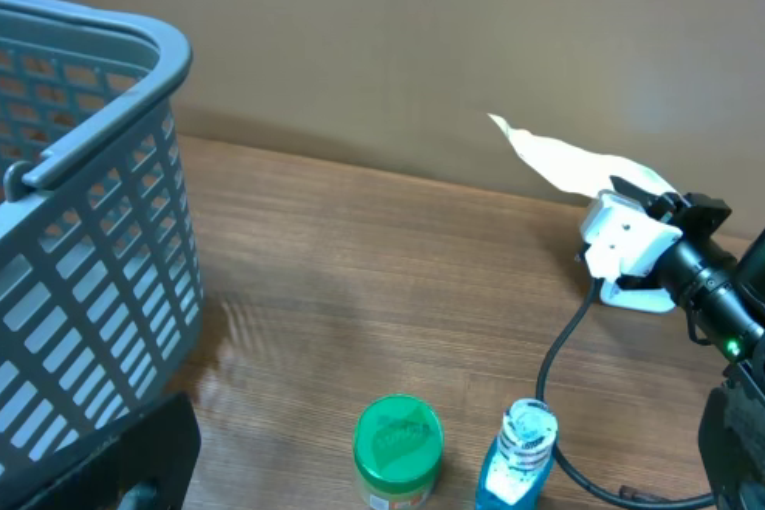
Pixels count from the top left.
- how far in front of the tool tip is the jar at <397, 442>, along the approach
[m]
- It's 0.189 m.
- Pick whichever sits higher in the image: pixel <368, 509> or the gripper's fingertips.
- The gripper's fingertips are higher in the image.
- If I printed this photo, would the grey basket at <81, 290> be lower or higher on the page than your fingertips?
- The grey basket at <81, 290> is higher in the photo.
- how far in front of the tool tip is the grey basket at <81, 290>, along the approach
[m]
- It's 0.181 m.
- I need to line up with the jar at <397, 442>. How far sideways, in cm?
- For the jar at <397, 442>: 3.9 cm to the left.
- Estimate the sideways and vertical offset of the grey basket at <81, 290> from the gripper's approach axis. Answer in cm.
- The alignment correction needed for the grey basket at <81, 290> in the tool frame is 22.1 cm to the left and 8.6 cm down.
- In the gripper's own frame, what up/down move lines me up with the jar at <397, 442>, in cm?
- For the arm to point straight at the jar at <397, 442>, its up/down shift in the tool frame is 21.8 cm down.
